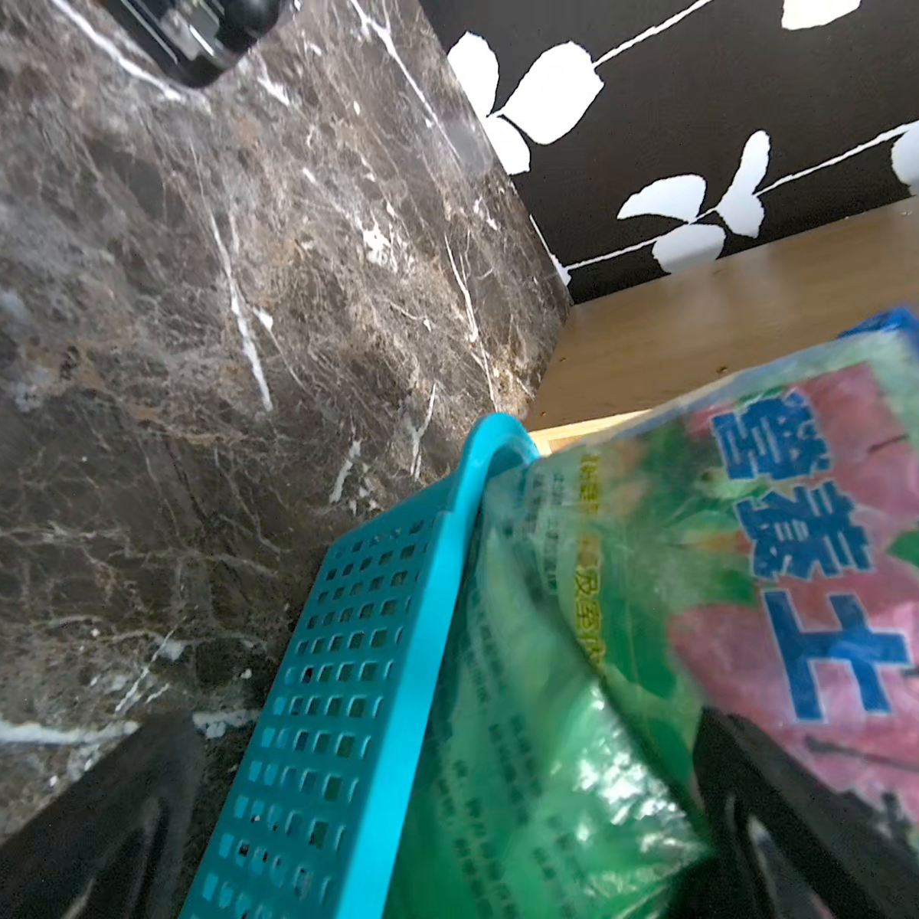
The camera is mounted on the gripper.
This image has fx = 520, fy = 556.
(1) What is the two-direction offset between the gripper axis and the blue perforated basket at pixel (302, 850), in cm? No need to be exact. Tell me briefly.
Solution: You'd move 4 centimetres to the left and 6 centimetres down.
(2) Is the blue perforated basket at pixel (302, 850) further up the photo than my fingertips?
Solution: No.
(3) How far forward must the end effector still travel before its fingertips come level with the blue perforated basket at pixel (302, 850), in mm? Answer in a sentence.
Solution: The axial distance from the jaws to the blue perforated basket at pixel (302, 850) is 12 millimetres.
